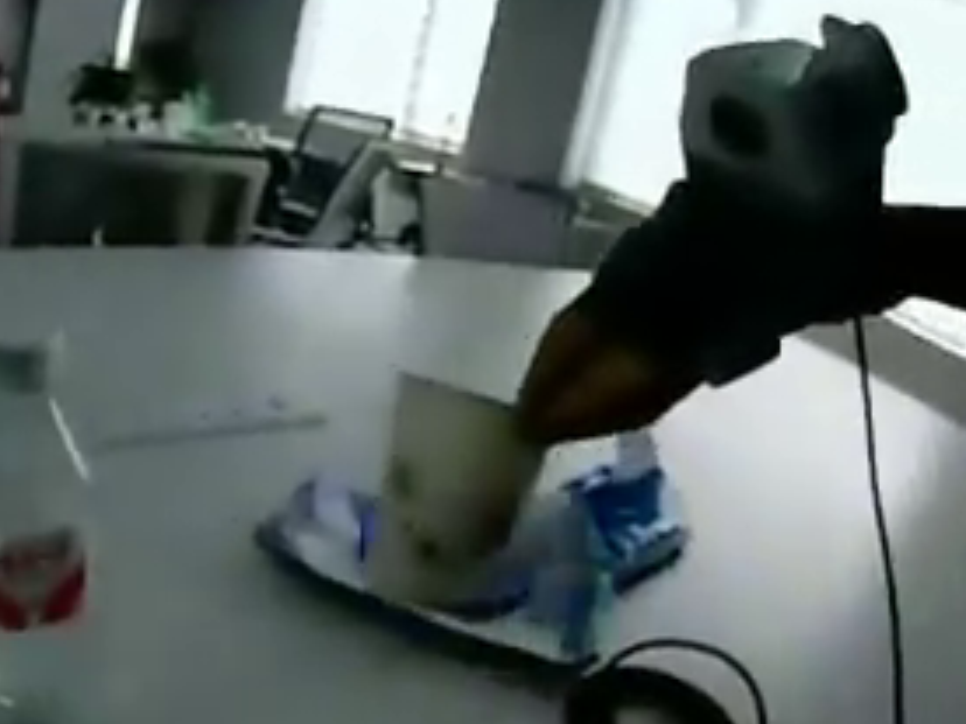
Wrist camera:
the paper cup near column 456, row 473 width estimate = 5.3 cm
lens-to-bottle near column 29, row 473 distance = 24.2 cm
